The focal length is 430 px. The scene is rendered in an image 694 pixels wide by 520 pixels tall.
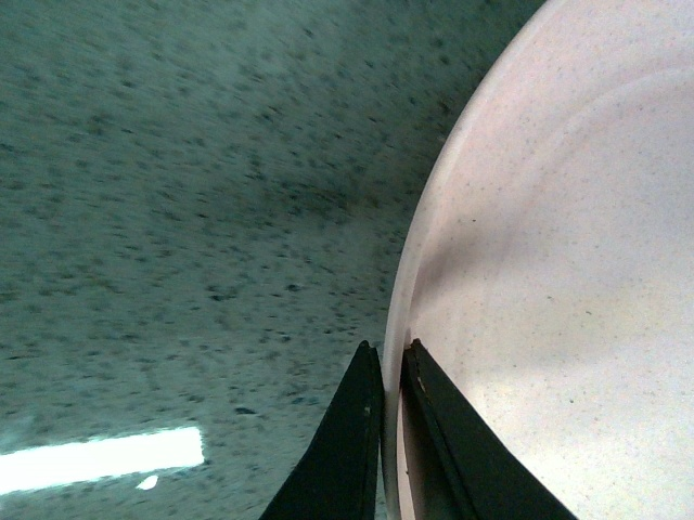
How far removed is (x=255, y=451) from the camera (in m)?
0.133

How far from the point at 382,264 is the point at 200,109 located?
0.223 feet

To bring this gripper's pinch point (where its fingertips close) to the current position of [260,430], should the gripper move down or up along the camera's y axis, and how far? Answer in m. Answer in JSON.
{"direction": "down", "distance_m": 0.029}

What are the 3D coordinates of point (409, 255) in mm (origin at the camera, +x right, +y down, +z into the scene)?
(12, -2, 85)

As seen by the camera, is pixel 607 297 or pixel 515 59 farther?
pixel 607 297

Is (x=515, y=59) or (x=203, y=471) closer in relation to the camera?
(x=515, y=59)

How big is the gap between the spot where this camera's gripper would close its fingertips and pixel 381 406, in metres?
0.020

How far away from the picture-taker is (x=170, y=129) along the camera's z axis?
0.120 m

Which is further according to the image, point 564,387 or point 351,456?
point 564,387

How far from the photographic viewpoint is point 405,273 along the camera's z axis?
8.5cm

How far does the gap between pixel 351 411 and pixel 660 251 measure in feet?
0.335

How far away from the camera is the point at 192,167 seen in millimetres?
122

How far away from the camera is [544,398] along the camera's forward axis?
119mm

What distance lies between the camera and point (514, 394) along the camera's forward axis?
11.7 centimetres

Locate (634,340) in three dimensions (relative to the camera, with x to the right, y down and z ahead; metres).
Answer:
(0.082, 0.021, 0.122)

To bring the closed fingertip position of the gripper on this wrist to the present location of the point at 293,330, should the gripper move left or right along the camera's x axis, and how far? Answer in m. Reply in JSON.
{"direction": "left", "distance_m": 0.025}

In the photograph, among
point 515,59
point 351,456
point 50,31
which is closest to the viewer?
point 351,456

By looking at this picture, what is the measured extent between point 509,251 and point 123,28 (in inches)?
4.70

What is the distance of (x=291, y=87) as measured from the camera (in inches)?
4.79

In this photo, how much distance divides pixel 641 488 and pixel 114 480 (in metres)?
0.158

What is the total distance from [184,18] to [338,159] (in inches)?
2.22

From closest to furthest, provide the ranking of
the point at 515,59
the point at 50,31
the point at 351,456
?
1. the point at 351,456
2. the point at 515,59
3. the point at 50,31

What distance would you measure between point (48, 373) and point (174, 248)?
52 millimetres

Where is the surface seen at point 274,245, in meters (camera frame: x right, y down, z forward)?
(-0.021, -0.006, 0.126)

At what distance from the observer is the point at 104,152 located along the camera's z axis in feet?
0.391

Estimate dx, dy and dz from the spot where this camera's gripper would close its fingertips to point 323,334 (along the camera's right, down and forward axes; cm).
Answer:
(-1.6, -0.1, 2.9)

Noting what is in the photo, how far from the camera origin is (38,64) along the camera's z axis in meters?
0.115
